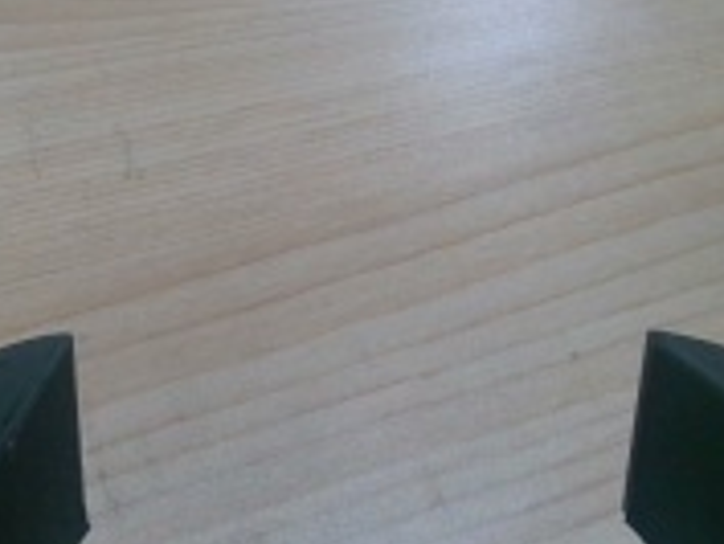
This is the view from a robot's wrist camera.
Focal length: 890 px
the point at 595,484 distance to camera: 16 centimetres
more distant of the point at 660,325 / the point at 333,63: the point at 333,63
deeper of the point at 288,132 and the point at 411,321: the point at 288,132
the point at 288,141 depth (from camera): 21 centimetres
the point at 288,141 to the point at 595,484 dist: 10 centimetres
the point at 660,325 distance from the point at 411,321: 5 centimetres
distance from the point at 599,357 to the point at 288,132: 9 centimetres
